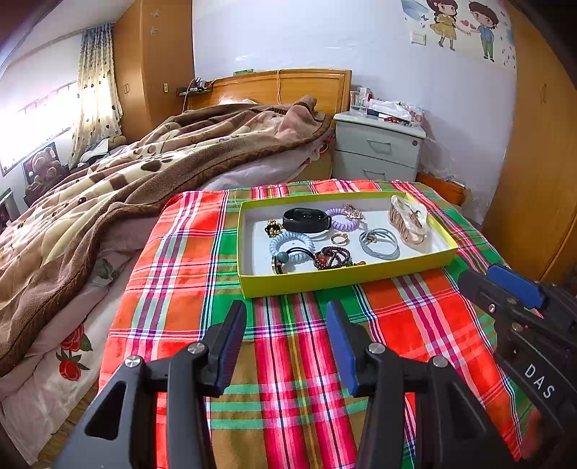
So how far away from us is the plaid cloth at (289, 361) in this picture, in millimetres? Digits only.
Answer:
173
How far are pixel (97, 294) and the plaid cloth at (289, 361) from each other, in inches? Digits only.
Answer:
15.8
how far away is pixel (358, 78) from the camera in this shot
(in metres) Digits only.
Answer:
1.015
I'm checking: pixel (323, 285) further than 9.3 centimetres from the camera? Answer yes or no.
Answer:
Yes
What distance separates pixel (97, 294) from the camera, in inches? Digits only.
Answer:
12.4
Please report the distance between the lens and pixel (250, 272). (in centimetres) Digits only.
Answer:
25.0
